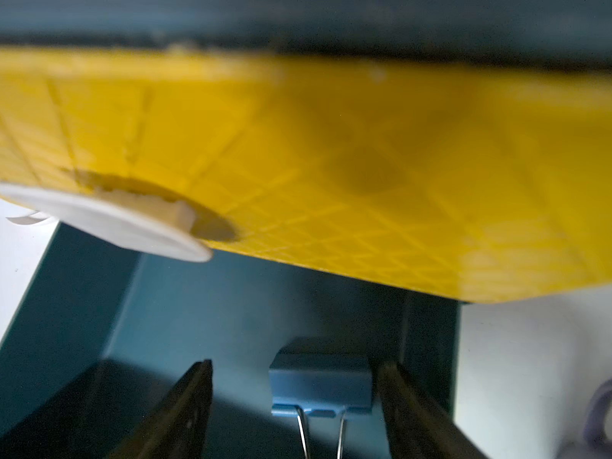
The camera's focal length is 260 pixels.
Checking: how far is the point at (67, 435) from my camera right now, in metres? I'd say 0.139 m.
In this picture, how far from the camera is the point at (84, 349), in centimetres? It's about 13.9 cm away.
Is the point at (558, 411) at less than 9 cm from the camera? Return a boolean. false
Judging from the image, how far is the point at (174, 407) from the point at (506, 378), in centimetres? Looks like 23.8 cm.
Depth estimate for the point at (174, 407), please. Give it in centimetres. 6.8 cm.
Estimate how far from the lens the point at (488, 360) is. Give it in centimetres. It's roughly 20.8 cm from the lens.
